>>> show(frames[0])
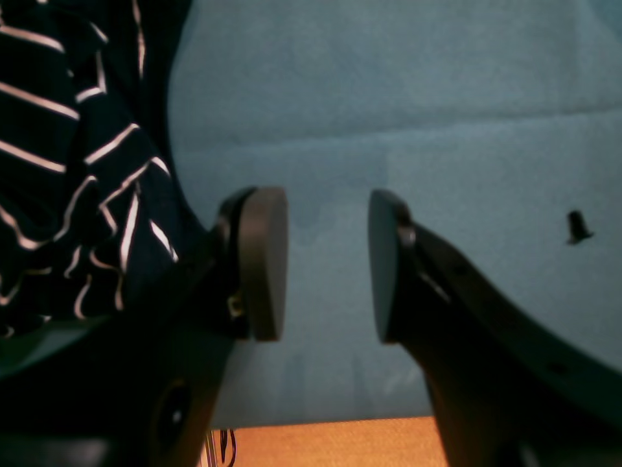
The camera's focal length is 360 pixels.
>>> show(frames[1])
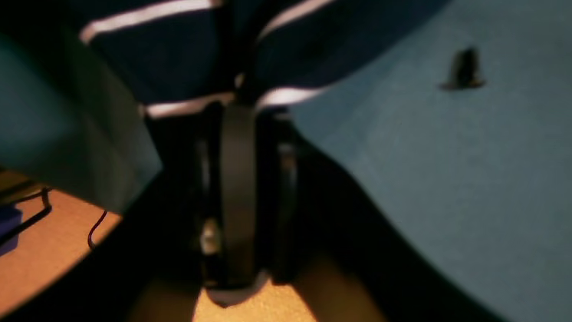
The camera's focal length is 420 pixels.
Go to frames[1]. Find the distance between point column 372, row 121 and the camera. Around 17.1 cm.
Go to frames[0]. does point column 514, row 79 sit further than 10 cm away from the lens yes
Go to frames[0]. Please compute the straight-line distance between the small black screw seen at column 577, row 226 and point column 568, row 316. ~5.3 cm
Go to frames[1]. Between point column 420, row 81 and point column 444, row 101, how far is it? 1.2 cm or so.
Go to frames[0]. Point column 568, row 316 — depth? Roughly 20.0 cm.
